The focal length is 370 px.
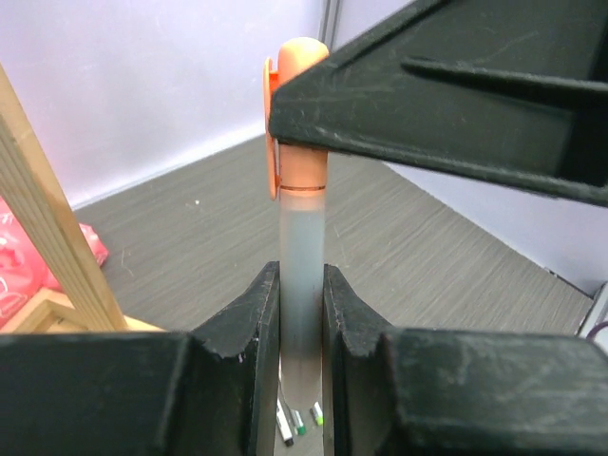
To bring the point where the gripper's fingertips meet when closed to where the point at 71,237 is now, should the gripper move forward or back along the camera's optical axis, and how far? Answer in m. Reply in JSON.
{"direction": "forward", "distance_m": 0.154}

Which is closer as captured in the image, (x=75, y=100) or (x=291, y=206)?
(x=291, y=206)

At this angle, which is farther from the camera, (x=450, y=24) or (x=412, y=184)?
(x=412, y=184)

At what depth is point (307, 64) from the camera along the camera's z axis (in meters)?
0.096

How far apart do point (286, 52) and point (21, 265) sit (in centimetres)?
48.3

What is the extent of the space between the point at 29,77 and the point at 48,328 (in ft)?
1.127

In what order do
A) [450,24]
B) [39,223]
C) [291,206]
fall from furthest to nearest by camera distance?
[39,223], [291,206], [450,24]

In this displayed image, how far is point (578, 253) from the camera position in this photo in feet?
2.201

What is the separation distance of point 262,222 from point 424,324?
0.317 metres

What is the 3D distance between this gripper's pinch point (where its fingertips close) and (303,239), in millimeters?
43

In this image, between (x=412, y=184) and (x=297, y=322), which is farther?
(x=412, y=184)

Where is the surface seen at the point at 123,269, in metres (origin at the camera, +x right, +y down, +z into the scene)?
(-0.275, 0.060, 0.566)

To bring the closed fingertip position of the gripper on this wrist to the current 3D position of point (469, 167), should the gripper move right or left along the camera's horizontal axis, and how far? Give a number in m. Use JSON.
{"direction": "right", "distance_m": 0.041}

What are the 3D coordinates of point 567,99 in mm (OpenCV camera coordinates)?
(60, -30, 84)

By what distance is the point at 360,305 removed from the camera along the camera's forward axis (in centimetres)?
10.0

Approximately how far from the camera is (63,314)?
1.570 ft

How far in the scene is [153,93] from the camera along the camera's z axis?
64.6 centimetres

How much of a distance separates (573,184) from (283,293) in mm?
80

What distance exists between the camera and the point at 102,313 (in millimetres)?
386

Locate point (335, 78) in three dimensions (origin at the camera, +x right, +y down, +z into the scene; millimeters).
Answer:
(8, -36, 89)

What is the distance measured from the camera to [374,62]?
8.8 centimetres

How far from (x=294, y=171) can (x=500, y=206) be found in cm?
74.3

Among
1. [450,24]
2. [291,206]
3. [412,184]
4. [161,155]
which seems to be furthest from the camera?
[412,184]

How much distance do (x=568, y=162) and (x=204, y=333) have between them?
0.309ft

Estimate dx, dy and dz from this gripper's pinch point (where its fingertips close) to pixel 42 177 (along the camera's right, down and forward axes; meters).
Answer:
(-0.182, -0.054, 0.110)

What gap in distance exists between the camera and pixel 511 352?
3.4 cm

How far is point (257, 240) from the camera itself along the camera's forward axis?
635mm
